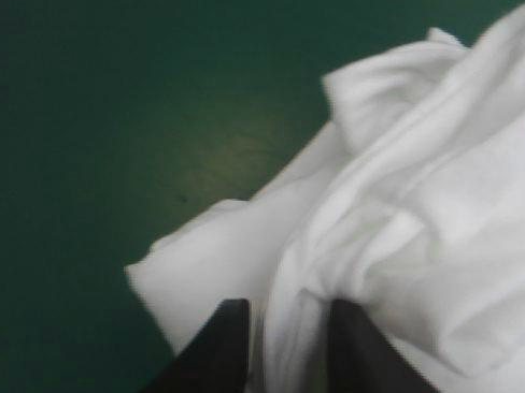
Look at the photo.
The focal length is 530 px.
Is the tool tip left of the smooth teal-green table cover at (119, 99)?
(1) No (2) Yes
(1)
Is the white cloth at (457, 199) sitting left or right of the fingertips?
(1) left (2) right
(2)
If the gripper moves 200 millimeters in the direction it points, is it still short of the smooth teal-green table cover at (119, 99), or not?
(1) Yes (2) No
(2)
